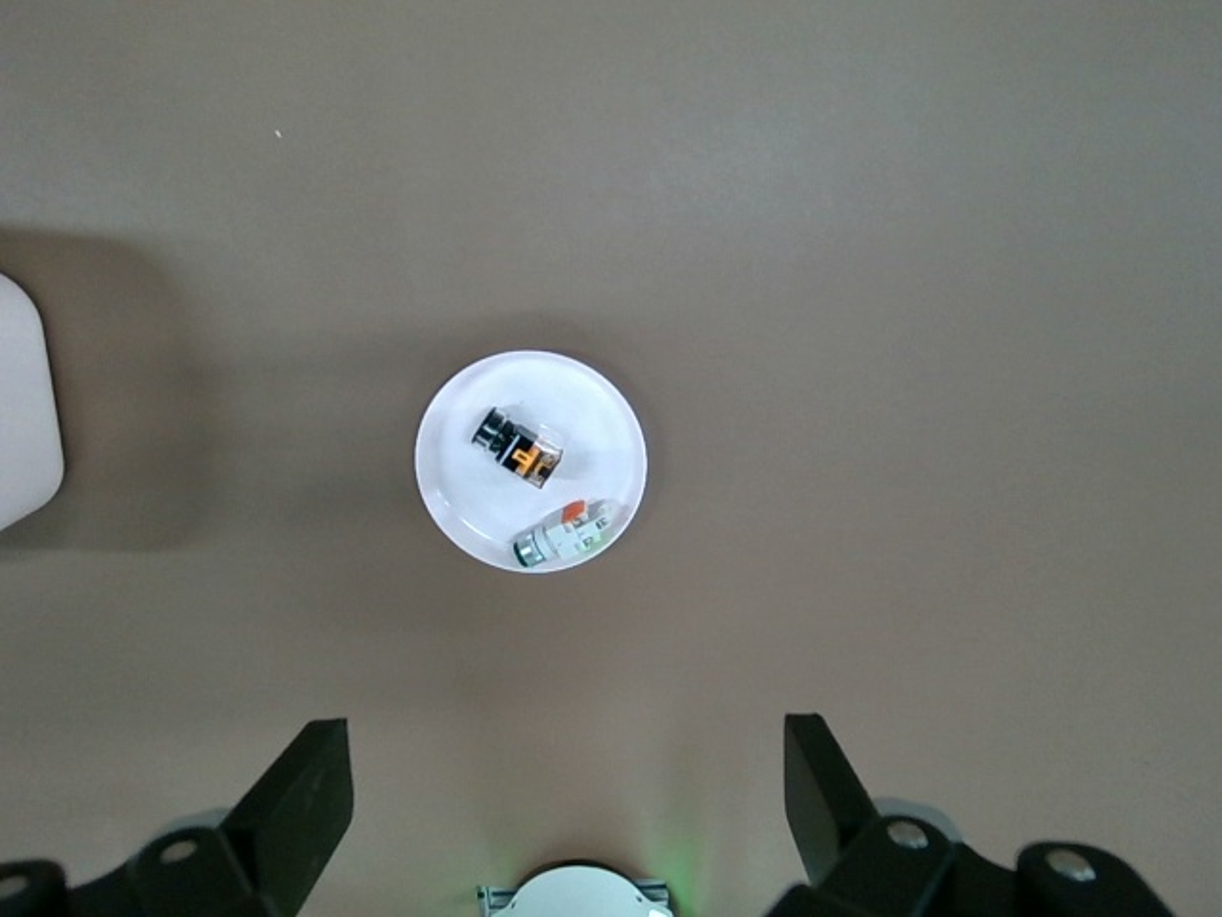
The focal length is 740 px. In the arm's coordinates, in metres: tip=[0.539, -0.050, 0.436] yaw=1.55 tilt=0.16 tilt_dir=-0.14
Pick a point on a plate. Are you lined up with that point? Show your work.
Plate: pixel (548, 392)
Where the gripper would land: (605, 388)
Gap right in the image ≈ -0.045 m
Gap up in the image ≈ -0.005 m
Image right, in the arm's axes = (cos(yaw), sin(yaw)) = (cos(1.55), sin(1.55)) = (0.021, 1.000)
Image up, in the arm's axes = (-sin(yaw), cos(yaw)) = (-1.000, 0.021)
Move = gap right * image right + gap up * image up = -0.045 * (0.021, 1.000) + (-0.005) * (-1.000, 0.021) = (0.004, -0.045) m
Target = tip + move = (0.539, -0.050) + (0.004, -0.045) = (0.543, -0.095) m
Length of the move = sqrt(0.004^2 + (-0.045)^2) = 0.045 m
Lined up (within 0.02 m)? 0.045 >= 0.02, so no
